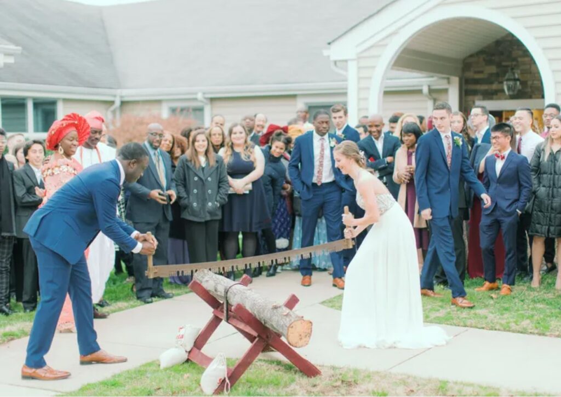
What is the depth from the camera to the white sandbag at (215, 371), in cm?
596.9
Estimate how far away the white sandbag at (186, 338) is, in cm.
678.5
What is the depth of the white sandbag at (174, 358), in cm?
673.4
